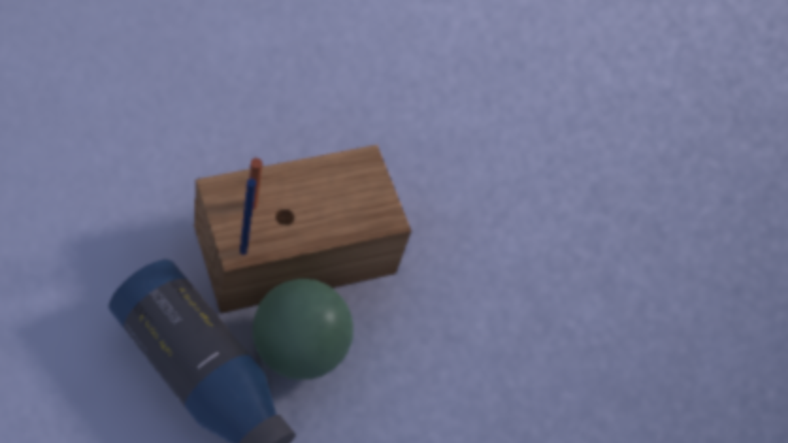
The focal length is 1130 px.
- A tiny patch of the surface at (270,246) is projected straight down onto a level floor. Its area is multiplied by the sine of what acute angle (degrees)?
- 90°.
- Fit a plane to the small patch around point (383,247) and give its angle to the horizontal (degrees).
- 90°.
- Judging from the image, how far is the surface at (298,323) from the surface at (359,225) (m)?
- 0.074 m.
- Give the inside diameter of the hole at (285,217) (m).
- 0.011 m.
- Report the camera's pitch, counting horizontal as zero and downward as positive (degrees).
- 57°.
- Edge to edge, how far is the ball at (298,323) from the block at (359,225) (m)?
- 0.006 m.
